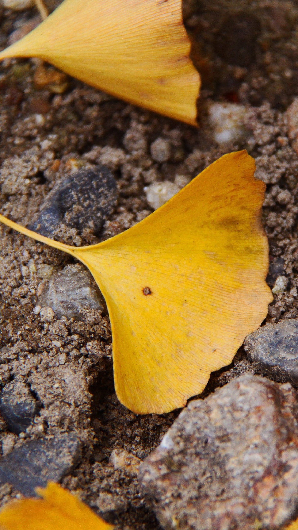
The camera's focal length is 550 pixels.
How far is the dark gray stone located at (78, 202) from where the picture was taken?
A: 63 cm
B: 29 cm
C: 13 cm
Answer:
C
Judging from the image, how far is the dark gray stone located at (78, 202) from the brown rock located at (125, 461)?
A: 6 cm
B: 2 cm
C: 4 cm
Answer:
A
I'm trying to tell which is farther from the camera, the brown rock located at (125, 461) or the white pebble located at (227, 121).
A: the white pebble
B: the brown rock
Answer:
A
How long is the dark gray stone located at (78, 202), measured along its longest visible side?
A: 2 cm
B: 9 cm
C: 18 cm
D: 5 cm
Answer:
A
